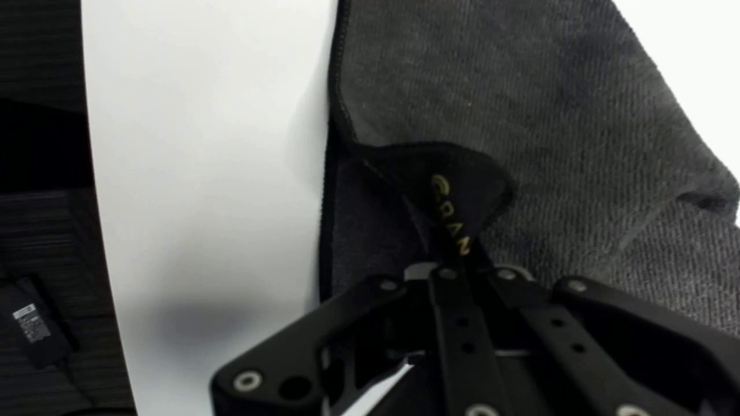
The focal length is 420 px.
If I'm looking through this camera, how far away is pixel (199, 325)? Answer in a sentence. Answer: I'd estimate 213 mm.
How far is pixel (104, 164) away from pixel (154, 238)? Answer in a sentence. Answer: My estimate is 42 mm.
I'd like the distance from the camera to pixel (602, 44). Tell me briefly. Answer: Somewhere near 192 mm.
